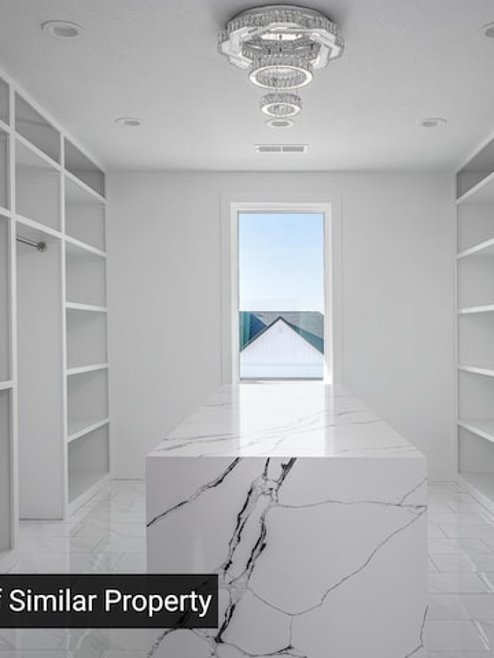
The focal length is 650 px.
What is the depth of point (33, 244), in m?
4.09
